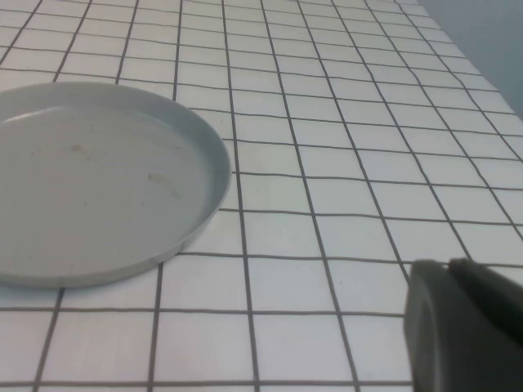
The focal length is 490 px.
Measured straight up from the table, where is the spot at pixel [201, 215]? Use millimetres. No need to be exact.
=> About 0 mm.
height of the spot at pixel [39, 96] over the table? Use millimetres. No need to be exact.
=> About 15 mm.
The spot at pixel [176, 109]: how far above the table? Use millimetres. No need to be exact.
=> About 18 mm.
